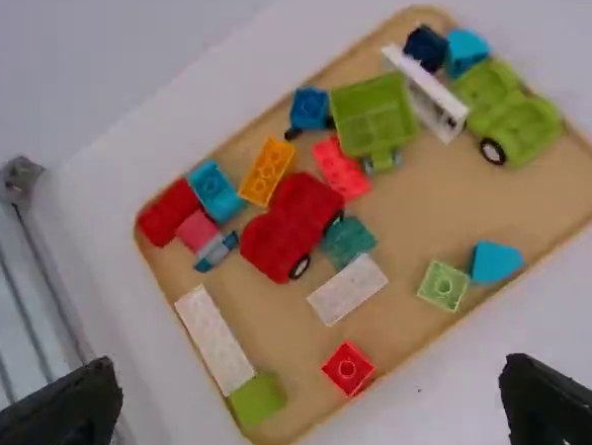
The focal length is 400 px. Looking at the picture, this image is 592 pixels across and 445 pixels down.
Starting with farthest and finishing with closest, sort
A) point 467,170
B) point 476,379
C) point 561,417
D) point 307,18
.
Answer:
point 307,18 → point 467,170 → point 476,379 → point 561,417

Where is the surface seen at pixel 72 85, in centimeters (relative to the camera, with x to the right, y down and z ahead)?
(-22.2, -13.6, 40.1)

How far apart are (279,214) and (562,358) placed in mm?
256

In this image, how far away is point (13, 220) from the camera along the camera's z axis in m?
0.420

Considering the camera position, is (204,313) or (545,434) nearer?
(545,434)

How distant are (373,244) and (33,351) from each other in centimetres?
32.4

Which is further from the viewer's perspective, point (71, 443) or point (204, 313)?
point (204, 313)

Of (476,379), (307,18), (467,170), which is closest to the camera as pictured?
(476,379)

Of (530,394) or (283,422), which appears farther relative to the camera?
(283,422)

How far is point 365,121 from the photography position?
1.185ft

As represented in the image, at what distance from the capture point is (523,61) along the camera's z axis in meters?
0.365

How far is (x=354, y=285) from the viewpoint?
1.100ft

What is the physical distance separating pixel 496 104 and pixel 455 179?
0.070 m

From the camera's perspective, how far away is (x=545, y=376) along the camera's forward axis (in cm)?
7.6

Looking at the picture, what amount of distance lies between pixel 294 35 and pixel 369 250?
24.9 cm

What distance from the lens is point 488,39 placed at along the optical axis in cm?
37.9

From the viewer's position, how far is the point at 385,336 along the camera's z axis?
1.077ft

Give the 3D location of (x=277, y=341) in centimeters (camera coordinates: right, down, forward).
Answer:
(-1.6, 10.5, 34.9)

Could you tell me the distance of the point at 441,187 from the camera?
0.350m

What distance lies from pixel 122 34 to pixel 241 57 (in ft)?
0.389

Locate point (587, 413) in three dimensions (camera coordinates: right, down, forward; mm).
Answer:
(49, 32, 64)

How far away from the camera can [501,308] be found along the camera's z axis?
1.034ft

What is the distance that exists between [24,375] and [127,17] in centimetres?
34.2
